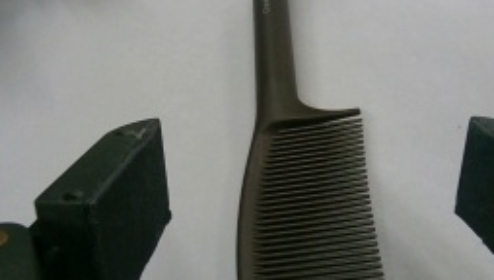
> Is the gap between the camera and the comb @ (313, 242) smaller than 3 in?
No
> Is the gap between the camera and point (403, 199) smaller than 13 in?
Yes
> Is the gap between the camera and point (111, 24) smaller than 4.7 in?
No
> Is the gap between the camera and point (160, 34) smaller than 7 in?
No
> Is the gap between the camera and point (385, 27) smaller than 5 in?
No
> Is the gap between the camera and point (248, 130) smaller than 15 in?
Yes
